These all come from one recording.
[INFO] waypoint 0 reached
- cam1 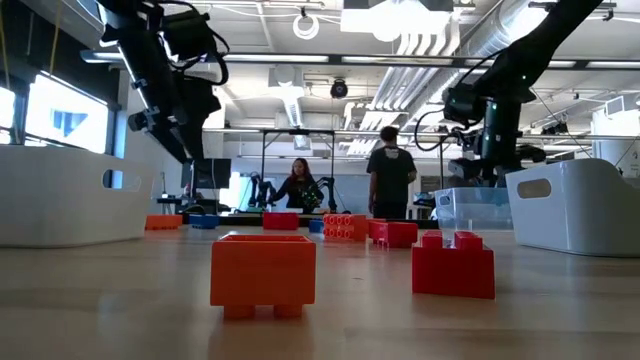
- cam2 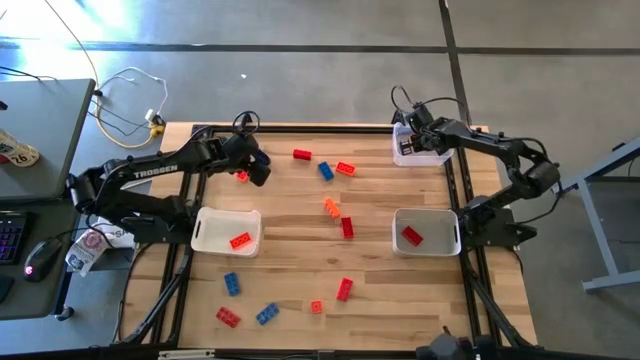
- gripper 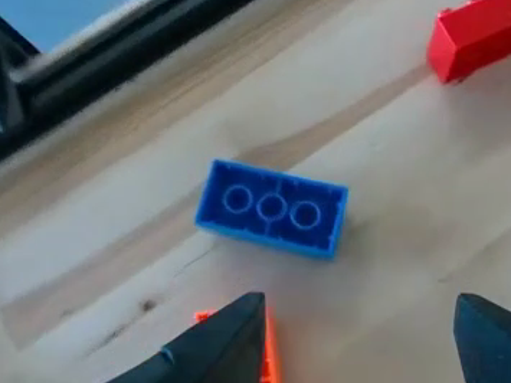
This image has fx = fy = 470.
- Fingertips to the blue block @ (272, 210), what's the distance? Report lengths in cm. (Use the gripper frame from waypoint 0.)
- Around 11.4 centimeters to the blue block @ (272, 210).
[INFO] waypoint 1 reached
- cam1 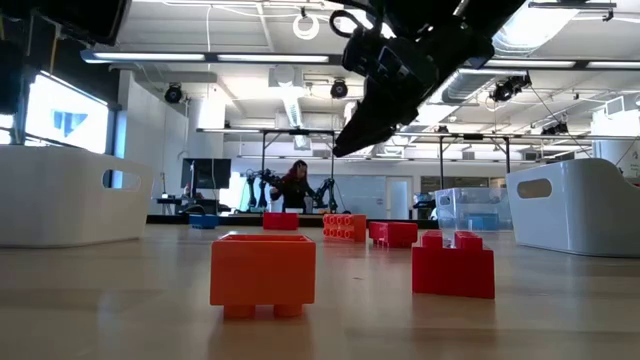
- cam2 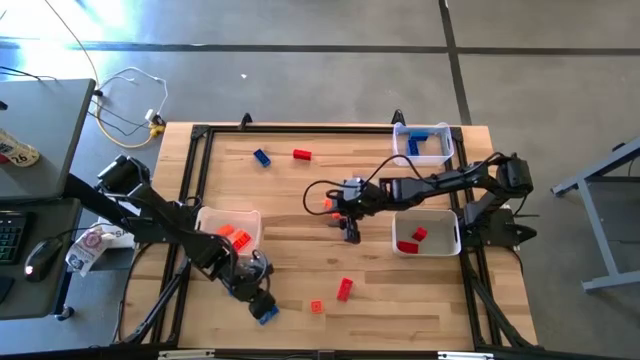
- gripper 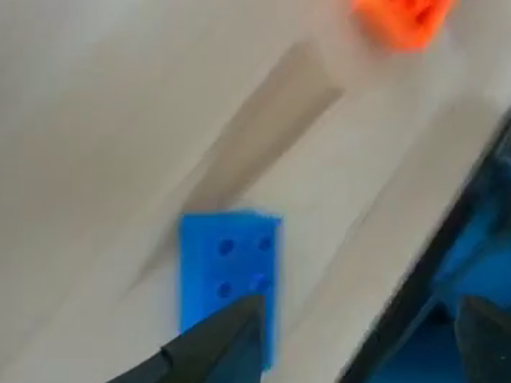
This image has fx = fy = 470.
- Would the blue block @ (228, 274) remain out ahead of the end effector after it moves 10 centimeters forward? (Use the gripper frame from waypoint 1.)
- no
